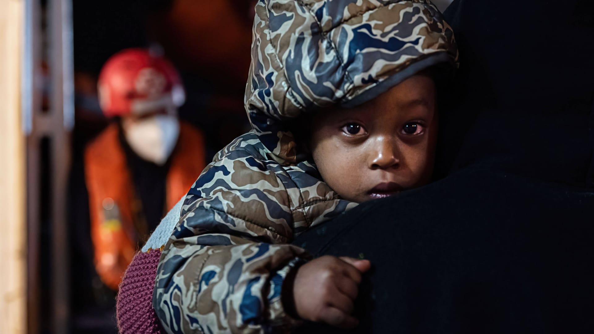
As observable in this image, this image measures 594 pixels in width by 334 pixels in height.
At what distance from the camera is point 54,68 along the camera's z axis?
255cm

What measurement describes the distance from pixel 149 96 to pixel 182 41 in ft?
1.15

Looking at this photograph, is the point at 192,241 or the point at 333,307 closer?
the point at 333,307

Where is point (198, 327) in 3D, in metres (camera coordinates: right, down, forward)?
(-0.11, 0.18, 0.57)

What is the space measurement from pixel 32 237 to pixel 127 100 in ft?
2.73

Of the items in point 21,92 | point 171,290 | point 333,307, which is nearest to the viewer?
point 333,307

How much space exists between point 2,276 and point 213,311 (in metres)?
2.38

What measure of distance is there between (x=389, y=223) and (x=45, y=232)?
2.49 m

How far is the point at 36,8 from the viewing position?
254cm

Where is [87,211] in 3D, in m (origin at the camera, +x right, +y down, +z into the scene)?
(-1.05, 0.22, 2.56)

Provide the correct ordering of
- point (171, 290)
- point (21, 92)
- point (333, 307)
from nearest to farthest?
1. point (333, 307)
2. point (171, 290)
3. point (21, 92)

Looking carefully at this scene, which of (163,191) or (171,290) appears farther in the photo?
(163,191)

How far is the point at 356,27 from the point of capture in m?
0.64

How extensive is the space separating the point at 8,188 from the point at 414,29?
2.45m

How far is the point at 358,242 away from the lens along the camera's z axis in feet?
1.78

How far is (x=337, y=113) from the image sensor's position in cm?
72

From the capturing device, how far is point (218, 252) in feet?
1.97

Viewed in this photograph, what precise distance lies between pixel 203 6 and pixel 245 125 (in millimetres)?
652

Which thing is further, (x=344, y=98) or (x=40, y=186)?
(x=40, y=186)

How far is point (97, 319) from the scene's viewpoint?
255 centimetres

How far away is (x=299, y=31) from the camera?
65cm

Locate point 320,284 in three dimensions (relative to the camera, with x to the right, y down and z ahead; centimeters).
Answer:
(2, 12, 52)

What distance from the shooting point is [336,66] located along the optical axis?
64cm
